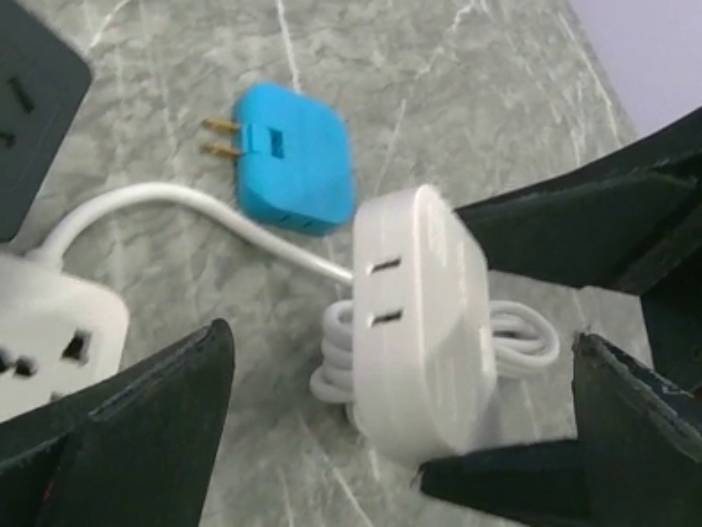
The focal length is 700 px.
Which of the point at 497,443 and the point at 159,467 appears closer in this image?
the point at 159,467

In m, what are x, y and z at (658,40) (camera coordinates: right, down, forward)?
(0.298, -0.217, 0.649)

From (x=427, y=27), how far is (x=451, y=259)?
342 mm

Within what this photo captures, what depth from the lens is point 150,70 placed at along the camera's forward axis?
30.6 cm

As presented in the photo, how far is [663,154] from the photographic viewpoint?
0.17m

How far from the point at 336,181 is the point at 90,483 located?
25.1 centimetres

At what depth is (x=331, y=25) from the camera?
40.0cm

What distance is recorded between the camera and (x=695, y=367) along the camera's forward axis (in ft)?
0.62

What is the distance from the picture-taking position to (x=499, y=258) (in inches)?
7.97

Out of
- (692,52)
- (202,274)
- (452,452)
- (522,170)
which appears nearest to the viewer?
(452,452)

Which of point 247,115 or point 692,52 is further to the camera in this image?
point 692,52

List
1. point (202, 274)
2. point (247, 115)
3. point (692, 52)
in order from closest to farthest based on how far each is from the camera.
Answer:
point (202, 274)
point (247, 115)
point (692, 52)

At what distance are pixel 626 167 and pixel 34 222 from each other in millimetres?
195

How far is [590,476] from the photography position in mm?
128

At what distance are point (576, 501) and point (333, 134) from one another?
9.20 inches

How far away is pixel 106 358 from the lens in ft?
0.72

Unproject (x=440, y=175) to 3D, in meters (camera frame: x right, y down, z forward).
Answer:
(0.054, -0.053, 0.419)

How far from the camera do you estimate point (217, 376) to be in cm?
14.3

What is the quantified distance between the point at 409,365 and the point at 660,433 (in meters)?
0.06

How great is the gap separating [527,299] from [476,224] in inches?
10.30

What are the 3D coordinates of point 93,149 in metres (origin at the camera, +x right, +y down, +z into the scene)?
(-0.097, -0.043, 0.276)

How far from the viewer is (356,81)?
398 millimetres

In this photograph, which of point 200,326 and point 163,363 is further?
point 200,326
